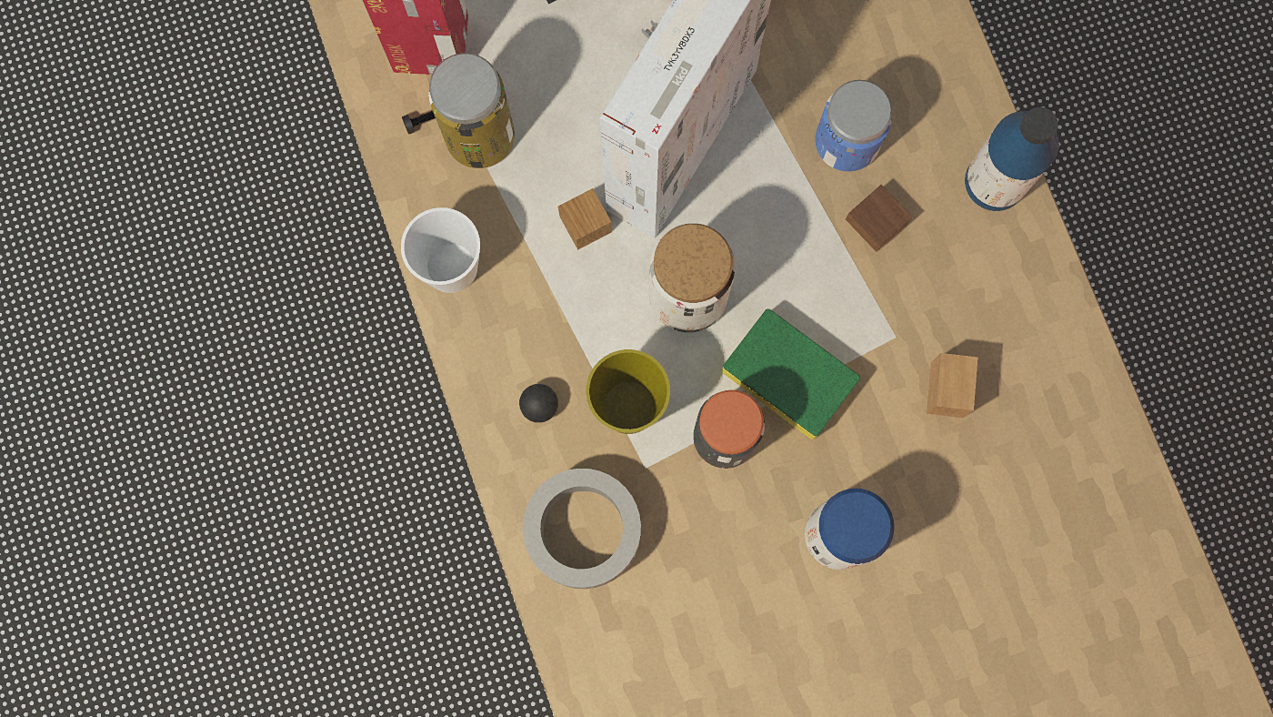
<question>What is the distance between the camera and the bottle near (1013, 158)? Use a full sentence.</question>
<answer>Seen from the camera, the bottle near (1013, 158) lies at a depth of 1.4 m.</answer>
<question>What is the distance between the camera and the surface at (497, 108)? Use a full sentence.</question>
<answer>Seen from the camera, the surface at (497, 108) lies at a depth of 1.4 m.</answer>
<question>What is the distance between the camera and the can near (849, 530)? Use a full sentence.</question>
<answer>Seen from the camera, the can near (849, 530) lies at a depth of 1.3 m.</answer>
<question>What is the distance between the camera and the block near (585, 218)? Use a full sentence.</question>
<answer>Seen from the camera, the block near (585, 218) lies at a depth of 1.5 m.</answer>
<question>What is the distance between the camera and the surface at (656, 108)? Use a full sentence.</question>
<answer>Seen from the camera, the surface at (656, 108) lies at a depth of 1.2 m.</answer>
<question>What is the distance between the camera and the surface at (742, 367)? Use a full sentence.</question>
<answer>Seen from the camera, the surface at (742, 367) lies at a depth of 1.4 m.</answer>
